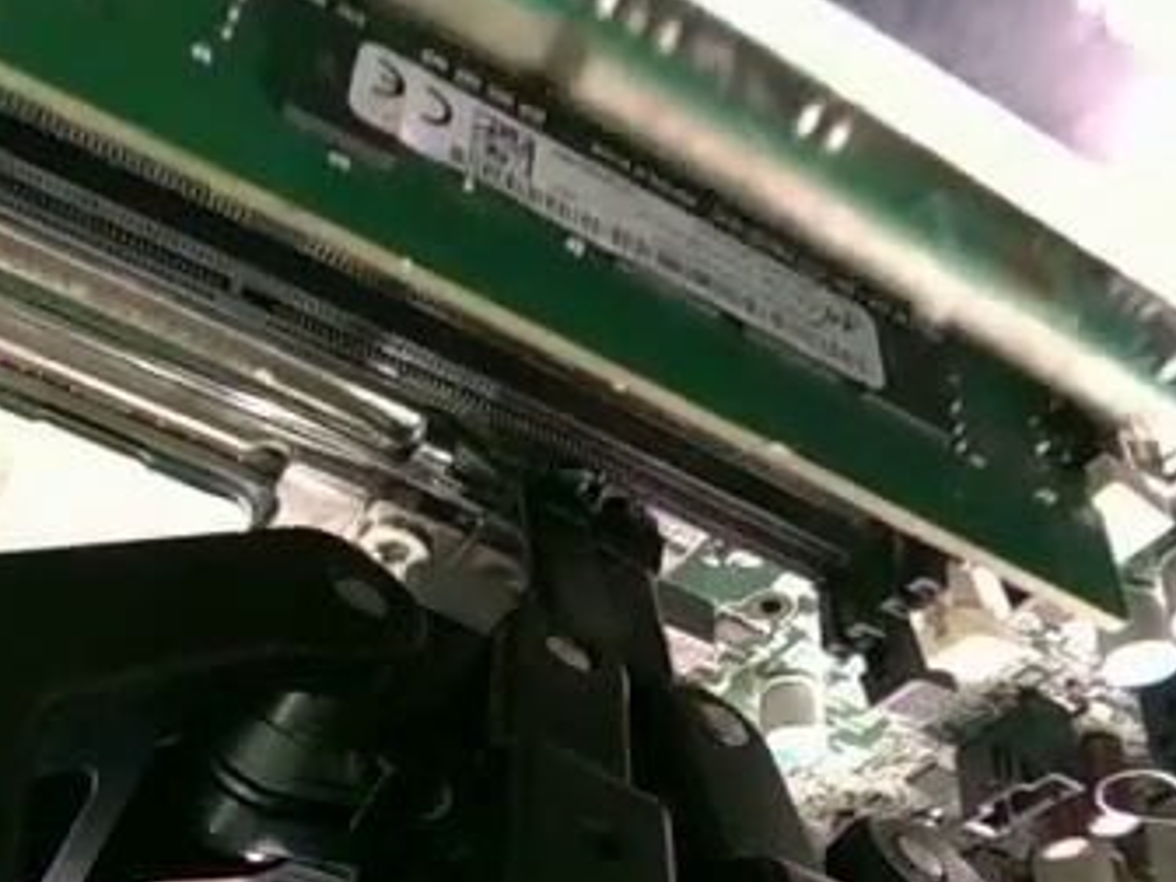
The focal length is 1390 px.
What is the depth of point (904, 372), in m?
0.11
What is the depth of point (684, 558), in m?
0.16
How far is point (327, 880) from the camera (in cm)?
11.3
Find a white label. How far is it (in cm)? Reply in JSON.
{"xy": [428, 113], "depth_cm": 9.9}
